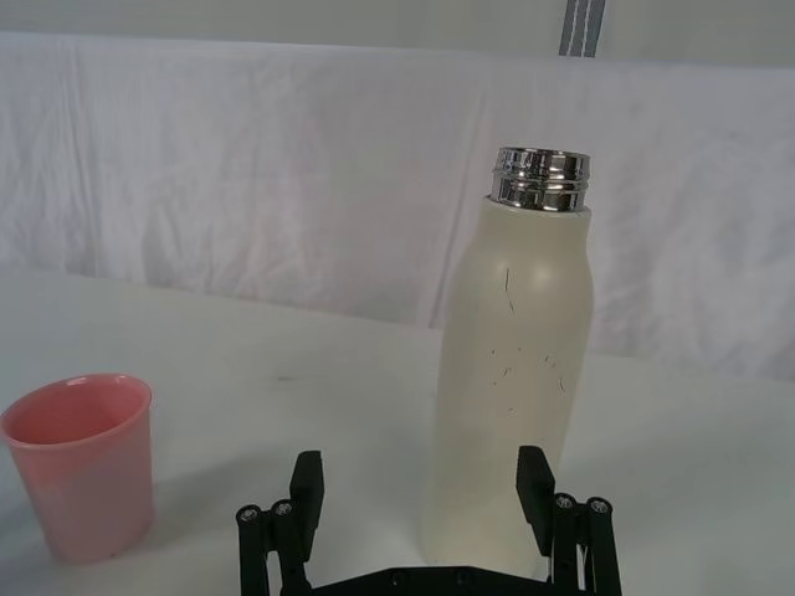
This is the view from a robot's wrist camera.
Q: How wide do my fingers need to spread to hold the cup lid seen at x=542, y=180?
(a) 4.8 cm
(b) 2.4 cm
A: (b)
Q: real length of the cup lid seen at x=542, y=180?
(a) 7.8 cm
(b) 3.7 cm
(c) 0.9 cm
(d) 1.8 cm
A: (b)
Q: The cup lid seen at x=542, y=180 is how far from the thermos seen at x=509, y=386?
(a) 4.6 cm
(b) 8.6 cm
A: (b)
